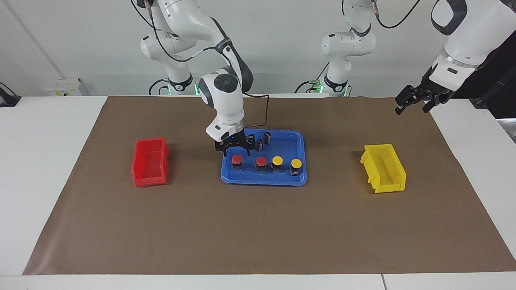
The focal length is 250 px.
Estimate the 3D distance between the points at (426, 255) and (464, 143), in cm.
59.9
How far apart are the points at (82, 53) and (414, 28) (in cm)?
224.7
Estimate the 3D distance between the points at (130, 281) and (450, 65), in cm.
105.0
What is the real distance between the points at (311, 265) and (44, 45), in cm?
206.5
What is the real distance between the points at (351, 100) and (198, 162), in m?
0.80
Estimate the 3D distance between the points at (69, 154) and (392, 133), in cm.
139.6
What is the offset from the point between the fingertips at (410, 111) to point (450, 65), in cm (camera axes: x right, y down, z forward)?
-2.6, -8.2, -18.9
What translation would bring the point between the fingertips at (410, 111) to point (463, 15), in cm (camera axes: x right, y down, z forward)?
-2.9, -17.4, -22.9
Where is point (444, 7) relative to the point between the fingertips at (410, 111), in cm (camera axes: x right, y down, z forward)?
-4.2, -21.1, -19.3
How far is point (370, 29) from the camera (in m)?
1.06
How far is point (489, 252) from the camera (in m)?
0.84
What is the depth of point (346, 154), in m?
1.04
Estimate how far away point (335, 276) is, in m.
0.78
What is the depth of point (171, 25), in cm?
74.9
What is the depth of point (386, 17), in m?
1.57
